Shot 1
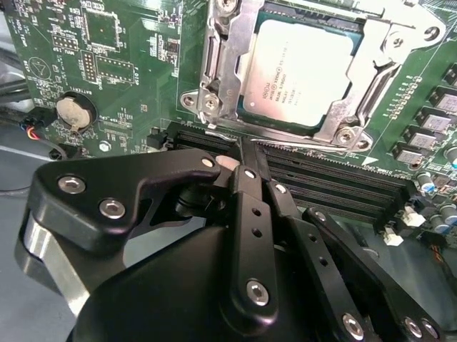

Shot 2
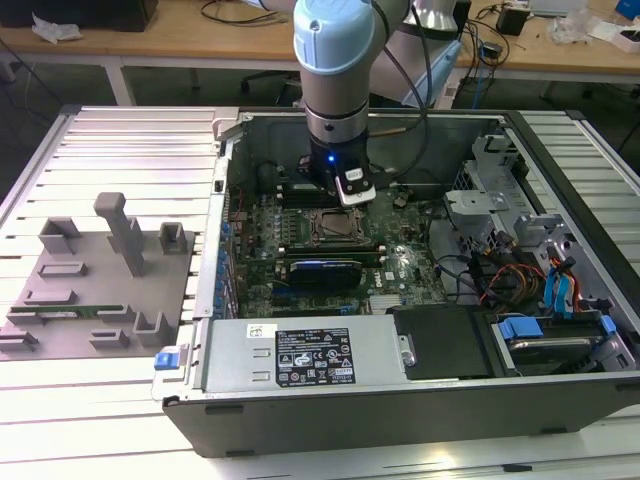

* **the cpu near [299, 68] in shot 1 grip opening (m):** 0.045
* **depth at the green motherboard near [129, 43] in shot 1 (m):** 0.137
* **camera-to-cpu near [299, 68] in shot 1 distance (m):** 0.122
